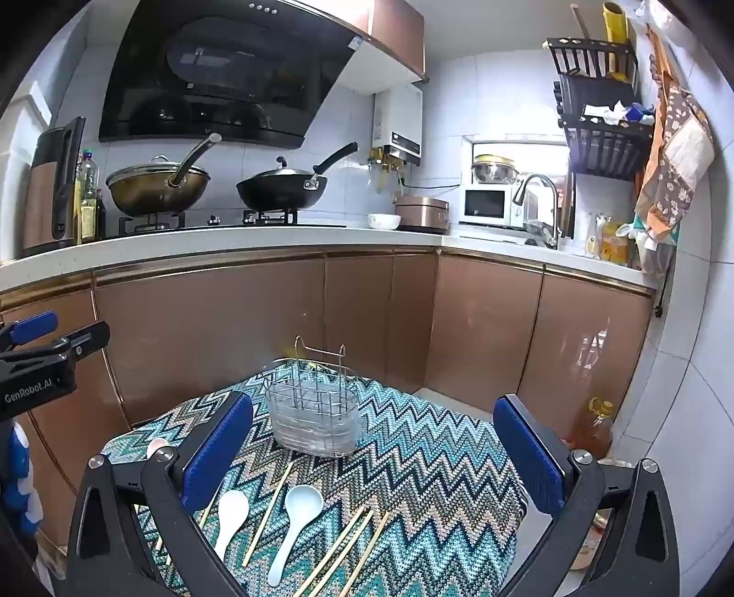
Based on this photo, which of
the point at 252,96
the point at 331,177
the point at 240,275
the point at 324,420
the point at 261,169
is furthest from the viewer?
the point at 331,177

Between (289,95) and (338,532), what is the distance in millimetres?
1272

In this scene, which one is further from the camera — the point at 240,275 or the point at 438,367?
the point at 438,367

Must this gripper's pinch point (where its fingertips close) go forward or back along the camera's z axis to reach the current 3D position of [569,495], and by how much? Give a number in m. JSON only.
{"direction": "back", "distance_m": 0.077}

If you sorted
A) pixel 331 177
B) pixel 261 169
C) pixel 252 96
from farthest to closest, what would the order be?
pixel 331 177 → pixel 261 169 → pixel 252 96

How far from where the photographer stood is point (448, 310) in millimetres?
1178

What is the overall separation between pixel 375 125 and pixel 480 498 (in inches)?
67.46

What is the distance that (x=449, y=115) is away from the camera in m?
1.47

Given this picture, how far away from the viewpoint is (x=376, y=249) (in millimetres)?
863

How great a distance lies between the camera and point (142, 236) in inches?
14.57

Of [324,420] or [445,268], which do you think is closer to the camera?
[324,420]

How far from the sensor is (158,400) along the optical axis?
44.8cm

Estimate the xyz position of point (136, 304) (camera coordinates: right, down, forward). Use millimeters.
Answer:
(-439, -16, 389)

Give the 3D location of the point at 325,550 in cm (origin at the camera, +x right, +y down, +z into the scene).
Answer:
(-5.6, 27.4, 23.8)

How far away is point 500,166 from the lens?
134.5cm

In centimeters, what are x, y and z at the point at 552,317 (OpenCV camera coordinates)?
(64.9, 1.5, 88.1)

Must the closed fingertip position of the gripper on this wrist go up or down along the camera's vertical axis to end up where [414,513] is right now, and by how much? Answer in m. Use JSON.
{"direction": "down", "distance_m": 0.225}

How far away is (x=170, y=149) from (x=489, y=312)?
54.91 inches

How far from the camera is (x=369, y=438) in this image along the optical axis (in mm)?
455

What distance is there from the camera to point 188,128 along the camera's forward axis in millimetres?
697

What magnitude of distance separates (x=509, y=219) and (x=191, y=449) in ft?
5.32

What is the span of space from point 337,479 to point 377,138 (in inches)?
63.41

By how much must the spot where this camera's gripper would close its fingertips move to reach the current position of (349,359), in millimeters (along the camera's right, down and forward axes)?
(-78, 111, 759)

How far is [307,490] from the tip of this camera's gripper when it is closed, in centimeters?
27.4

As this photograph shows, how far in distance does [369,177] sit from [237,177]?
789 millimetres

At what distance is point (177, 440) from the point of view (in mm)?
365

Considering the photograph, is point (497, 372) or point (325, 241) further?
point (497, 372)
